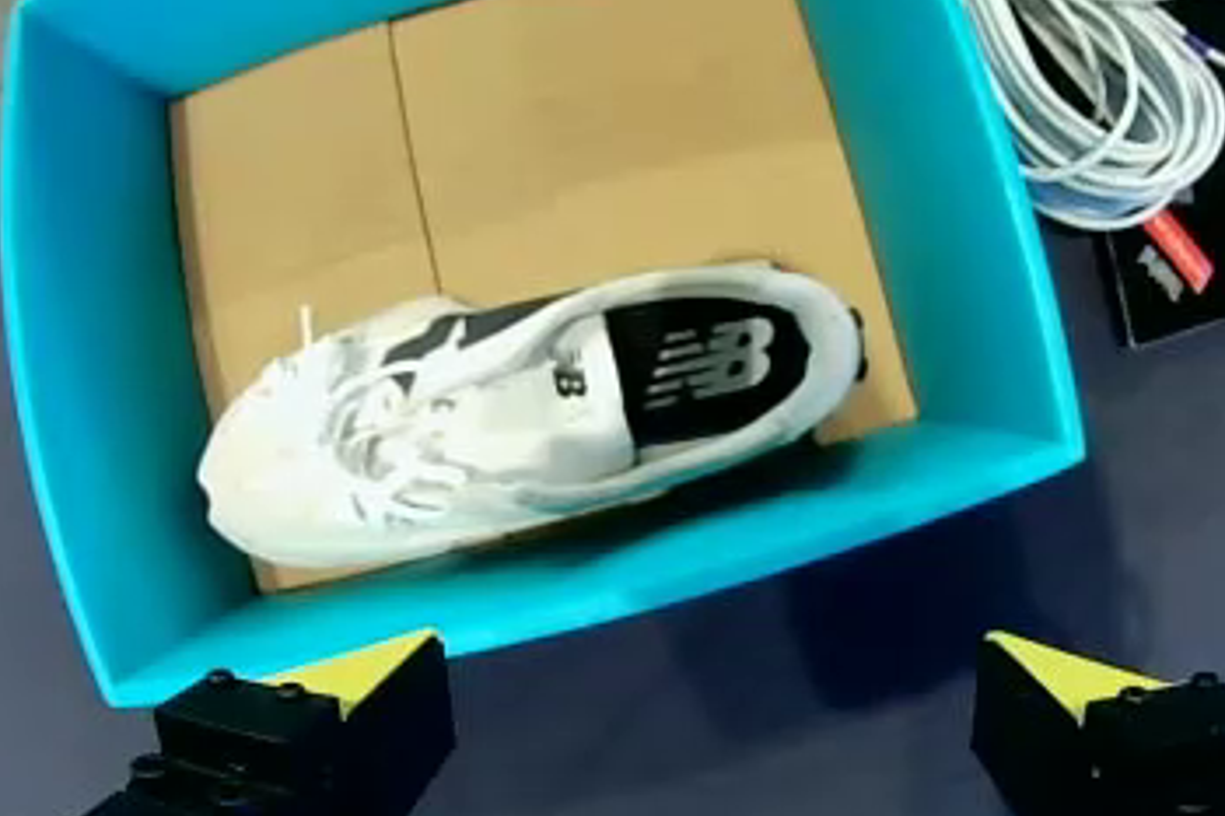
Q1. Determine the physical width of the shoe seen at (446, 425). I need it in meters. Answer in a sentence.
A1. For the shoe seen at (446, 425), the width is 0.077 meters.

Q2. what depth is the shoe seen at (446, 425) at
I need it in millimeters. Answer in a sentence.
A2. Along the camera's viewing axis, the shoe seen at (446, 425) is 250 millimeters out.

